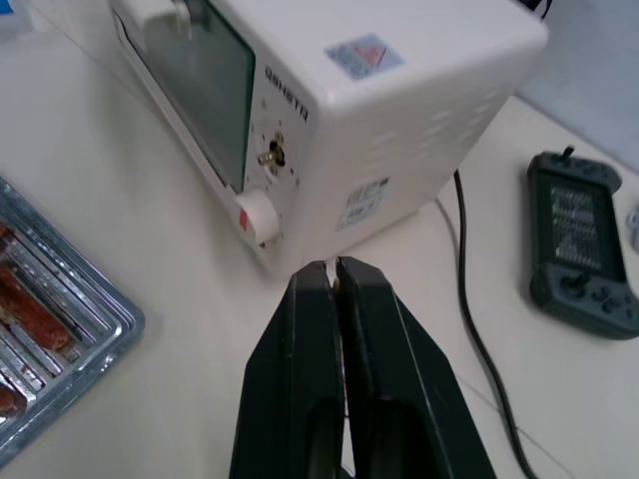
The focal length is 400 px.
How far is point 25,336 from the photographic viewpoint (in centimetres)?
27.5

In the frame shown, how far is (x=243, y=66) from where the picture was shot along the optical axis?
211 mm

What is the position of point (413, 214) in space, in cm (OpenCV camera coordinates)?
(10.2, -2.5, 40.1)

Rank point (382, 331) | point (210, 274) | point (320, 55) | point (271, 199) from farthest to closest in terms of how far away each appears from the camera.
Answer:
point (210, 274) → point (271, 199) → point (320, 55) → point (382, 331)

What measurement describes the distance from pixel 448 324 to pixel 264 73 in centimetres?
26.3

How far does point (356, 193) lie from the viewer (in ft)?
0.813

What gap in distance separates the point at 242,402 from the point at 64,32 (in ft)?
1.837

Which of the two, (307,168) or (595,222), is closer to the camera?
(307,168)

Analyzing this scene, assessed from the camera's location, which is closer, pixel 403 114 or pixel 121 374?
pixel 403 114

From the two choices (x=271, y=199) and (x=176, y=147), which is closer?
(x=271, y=199)

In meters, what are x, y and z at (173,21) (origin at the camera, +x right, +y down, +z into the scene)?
(-0.088, -0.136, 0.243)

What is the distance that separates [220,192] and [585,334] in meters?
0.362

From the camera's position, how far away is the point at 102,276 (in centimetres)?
30.8

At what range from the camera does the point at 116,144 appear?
387 millimetres

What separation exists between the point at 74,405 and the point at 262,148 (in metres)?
0.212

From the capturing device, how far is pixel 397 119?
199 millimetres

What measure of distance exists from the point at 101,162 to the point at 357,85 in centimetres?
29.8

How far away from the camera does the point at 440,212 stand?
0.410 metres

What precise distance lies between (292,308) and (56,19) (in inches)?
22.56

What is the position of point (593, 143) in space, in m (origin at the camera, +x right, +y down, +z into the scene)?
(0.365, -0.125, 0.508)

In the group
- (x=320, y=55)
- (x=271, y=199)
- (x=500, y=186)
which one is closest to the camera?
(x=320, y=55)

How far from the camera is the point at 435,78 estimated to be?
191 millimetres

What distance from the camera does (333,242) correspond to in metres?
0.301
